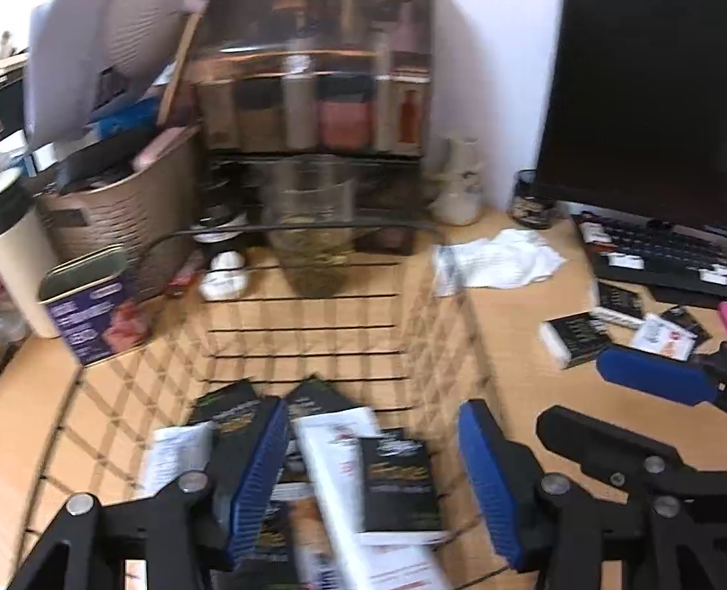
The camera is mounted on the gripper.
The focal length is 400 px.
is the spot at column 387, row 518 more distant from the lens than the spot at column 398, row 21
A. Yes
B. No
B
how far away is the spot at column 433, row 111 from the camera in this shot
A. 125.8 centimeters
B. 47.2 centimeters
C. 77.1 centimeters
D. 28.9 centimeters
B
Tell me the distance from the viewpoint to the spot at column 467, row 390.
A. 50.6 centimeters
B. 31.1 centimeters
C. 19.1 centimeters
B
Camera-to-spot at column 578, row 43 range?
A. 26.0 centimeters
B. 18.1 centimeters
A
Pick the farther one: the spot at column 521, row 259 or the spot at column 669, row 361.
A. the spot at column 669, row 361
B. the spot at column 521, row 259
B
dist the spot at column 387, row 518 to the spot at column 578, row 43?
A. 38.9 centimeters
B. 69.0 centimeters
A
